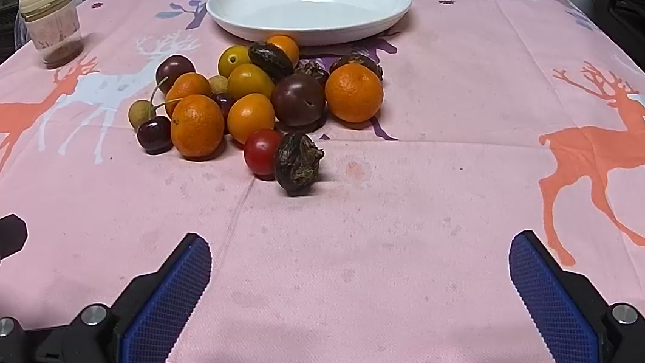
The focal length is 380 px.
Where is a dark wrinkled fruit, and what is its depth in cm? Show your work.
Location: (296, 157)
Endpoints: (288, 194), (304, 134)
Span in the image = sqrt((304 - 288)**2 + (194 - 134)**2) = 62 px
Real span ~ 3.8 cm
Distance = focal length * real span / span in the image = 380 * 3.8 / 62 = 23.3 cm
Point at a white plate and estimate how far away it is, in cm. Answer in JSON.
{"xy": [316, 6], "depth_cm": 48.4}
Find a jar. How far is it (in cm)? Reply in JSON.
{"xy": [56, 8], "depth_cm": 34.2}
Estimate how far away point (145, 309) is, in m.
0.067
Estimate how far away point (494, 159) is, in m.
0.255
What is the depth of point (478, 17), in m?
0.465
